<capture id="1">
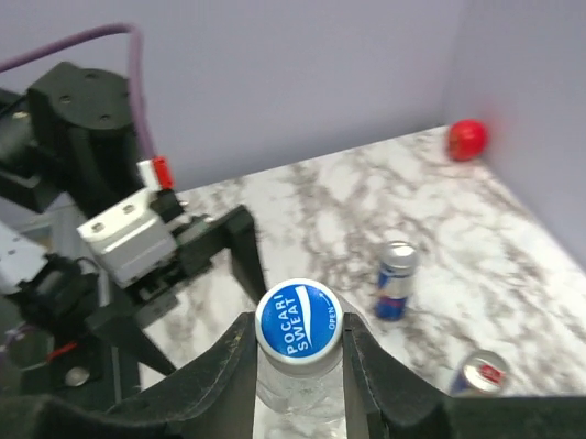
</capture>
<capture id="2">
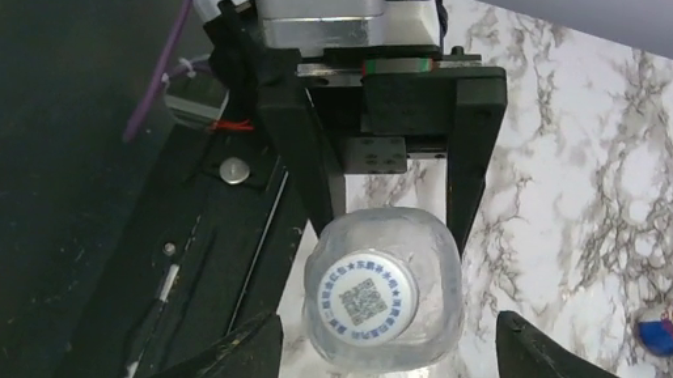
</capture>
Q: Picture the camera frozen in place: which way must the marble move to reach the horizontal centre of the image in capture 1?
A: Left
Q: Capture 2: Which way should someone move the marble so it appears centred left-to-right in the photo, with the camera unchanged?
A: Left
